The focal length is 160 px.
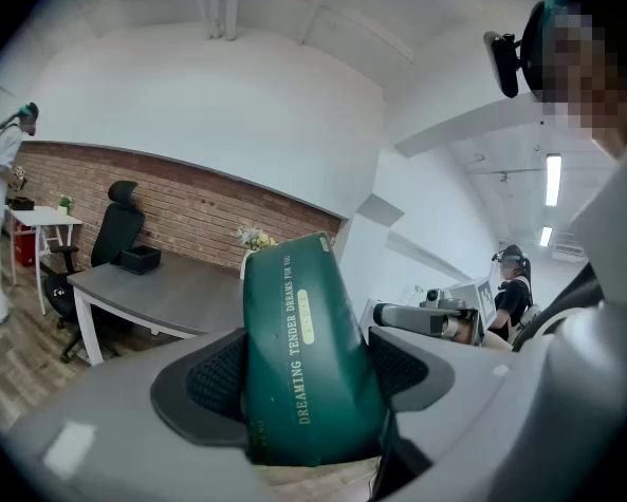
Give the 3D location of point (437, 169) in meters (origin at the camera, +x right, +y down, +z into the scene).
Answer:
(1.473, -0.976, 1.531)

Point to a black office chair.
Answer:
(123, 220)

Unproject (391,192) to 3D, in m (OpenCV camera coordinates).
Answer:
(0.599, -0.447, 1.126)

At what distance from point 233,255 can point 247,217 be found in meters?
0.312

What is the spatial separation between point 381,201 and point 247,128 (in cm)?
109.6

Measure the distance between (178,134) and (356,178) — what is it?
1.380m

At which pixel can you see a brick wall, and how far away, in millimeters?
(177, 209), 936 millimeters

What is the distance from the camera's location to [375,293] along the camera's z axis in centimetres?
155.3

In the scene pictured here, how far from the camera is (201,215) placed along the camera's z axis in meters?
1.010

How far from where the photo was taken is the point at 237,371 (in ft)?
0.221

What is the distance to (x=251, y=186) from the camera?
110.7cm

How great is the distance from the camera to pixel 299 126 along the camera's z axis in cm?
103.2

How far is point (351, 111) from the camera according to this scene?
1148 mm

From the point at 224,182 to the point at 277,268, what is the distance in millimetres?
1241

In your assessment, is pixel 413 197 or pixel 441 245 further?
pixel 441 245

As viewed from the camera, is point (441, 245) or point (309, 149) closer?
point (309, 149)

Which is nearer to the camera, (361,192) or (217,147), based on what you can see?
(217,147)

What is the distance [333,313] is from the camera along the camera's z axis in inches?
3.29

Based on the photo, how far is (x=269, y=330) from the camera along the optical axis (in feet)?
0.263
